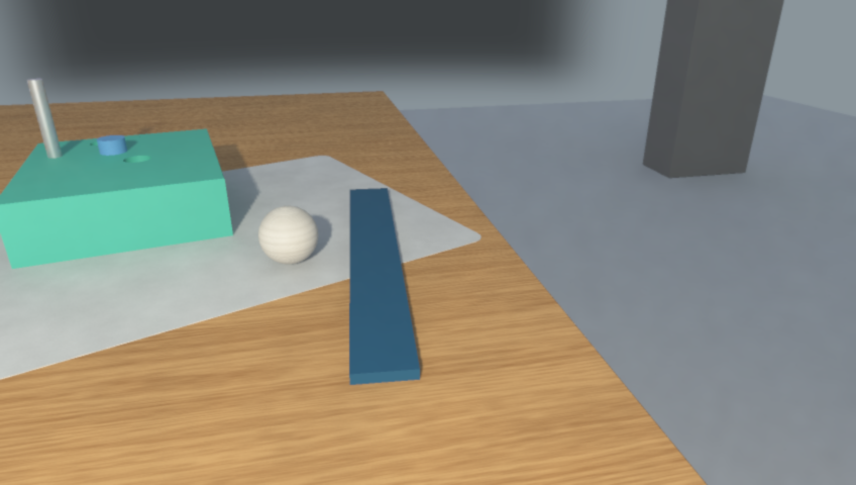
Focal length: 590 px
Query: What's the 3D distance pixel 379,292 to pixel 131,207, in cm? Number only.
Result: 19.7
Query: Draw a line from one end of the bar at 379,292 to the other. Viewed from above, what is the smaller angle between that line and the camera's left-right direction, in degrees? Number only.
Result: 83
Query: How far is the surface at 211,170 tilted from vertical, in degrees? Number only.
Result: 90
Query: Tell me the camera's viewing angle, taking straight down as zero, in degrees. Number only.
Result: 66
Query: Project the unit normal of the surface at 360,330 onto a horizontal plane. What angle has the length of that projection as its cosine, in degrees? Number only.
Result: 90
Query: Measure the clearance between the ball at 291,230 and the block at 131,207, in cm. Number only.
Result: 5.1
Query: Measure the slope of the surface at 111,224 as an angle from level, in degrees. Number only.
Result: 90
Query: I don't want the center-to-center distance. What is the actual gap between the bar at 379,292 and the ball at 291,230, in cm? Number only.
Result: 2.3
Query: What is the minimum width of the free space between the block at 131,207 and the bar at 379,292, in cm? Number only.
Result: 8.9
